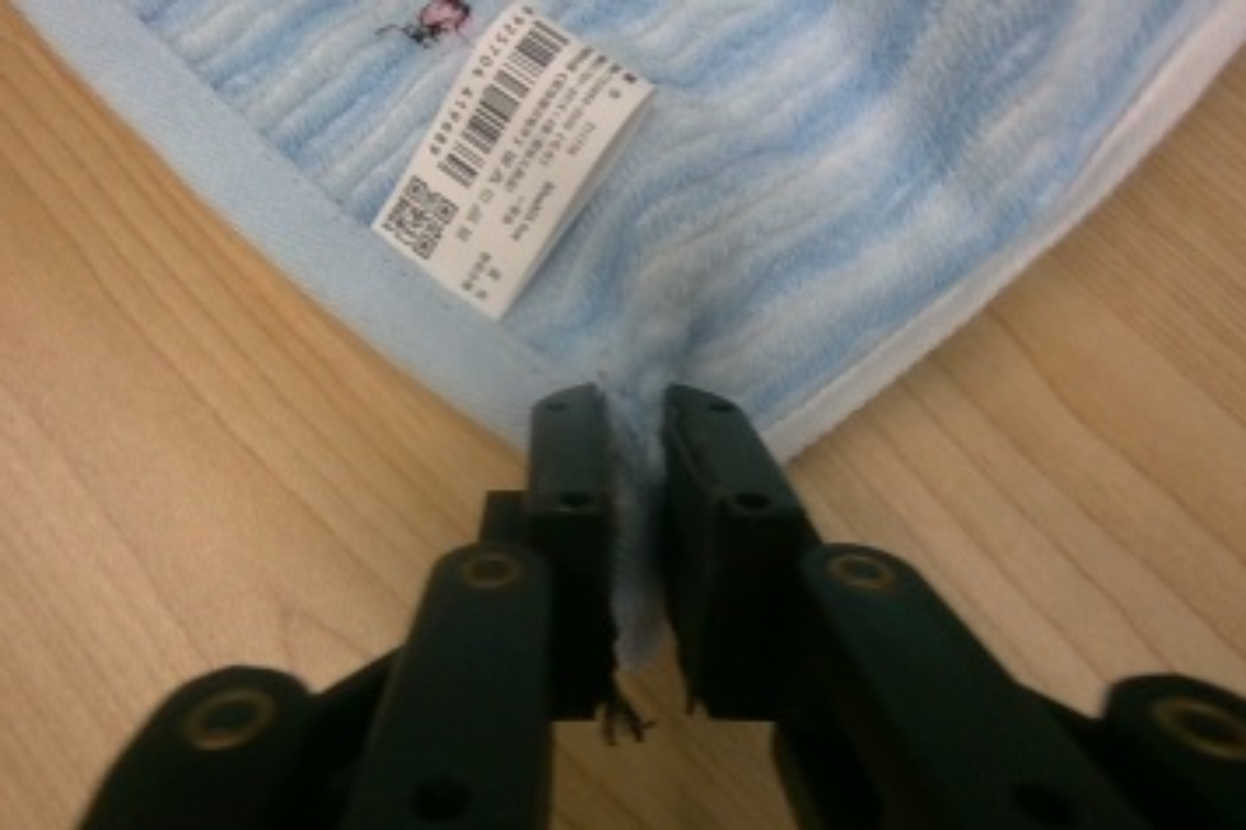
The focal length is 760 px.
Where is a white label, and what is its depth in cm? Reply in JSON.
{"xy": [512, 162], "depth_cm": 11.5}
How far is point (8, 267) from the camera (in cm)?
11.7
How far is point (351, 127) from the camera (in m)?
0.111
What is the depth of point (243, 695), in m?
0.060
